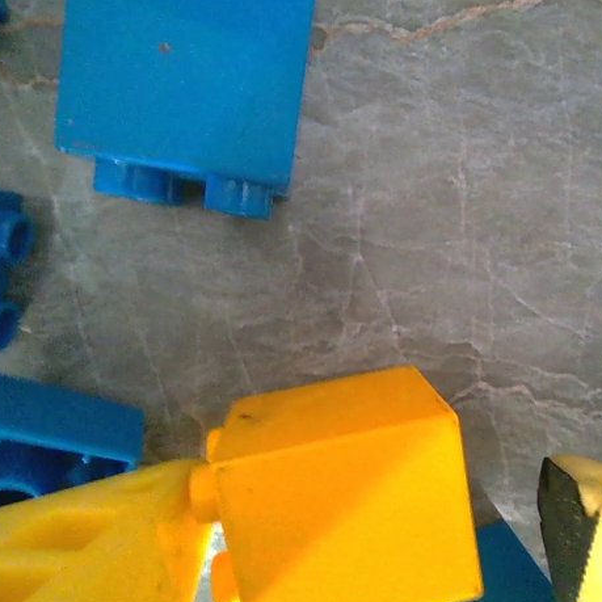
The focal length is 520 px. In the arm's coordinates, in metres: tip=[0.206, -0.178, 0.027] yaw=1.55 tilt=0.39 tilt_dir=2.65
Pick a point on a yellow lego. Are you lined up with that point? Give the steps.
Yellow lego: at (335, 483)
Where the gripper would land: (368, 484)
Error right in the picture ~ -0.007 m
Error up in the picture ~ 0.008 m
Picture right, in the arm's axes = (cos(yaw), sin(yaw)) = (cos(1.55), sin(1.55)) = (0.021, 1.000)
Picture up, in the arm's axes = (-sin(yaw), cos(yaw)) = (-1.000, 0.021)
Move = error right * picture right + error up * picture up = -0.007 * (0.021, 1.000) + 0.008 * (-1.000, 0.021) = (-0.008, -0.007) m
Target = tip + move = (0.206, -0.178) + (-0.008, -0.007) = (0.198, -0.185) m
Length of the move = sqrt((-0.008)**2 + (-0.007)**2) = 0.011 m
Lined up (within 0.02 m)? 0.011 < 0.02, so yes
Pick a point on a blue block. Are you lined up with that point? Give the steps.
Blue block: at (182, 70)
Where the gripper would land: (368, 484)
Error right in the picture ~ -0.026 m
Error up in the picture ~ 0.067 m
Picture right, in the arm's axes = (cos(yaw), sin(yaw)) = (cos(1.55), sin(1.55)) = (0.021, 1.000)
Picture up, in the arm's axes = (-sin(yaw), cos(yaw)) = (-1.000, 0.021)
Move = error right * picture right + error up * picture up = -0.026 * (0.021, 1.000) + 0.067 * (-1.000, 0.021) = (-0.068, -0.025) m
Target = tip + move = (0.206, -0.178) + (-0.068, -0.025) = (0.138, -0.203) m
Length of the move = sqrt((-0.068)**2 + (-0.025)**2) = 0.072 m
Lined up (within 0.02 m)? 0.072 >= 0.02, so no
